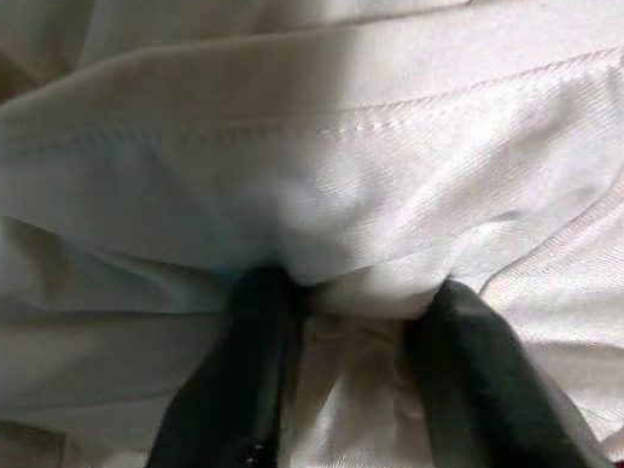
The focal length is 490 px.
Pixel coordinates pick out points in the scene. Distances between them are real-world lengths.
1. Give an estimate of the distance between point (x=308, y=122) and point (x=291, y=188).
around 1.0 cm
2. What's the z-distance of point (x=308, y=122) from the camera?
around 6.5 cm
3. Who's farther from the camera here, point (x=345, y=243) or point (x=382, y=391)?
point (x=382, y=391)
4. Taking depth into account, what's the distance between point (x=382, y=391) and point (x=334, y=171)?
around 5.0 cm
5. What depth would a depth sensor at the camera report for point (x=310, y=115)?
around 6.5 cm
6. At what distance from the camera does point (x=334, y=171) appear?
around 6.7 cm
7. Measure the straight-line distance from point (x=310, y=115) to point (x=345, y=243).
around 2.0 cm
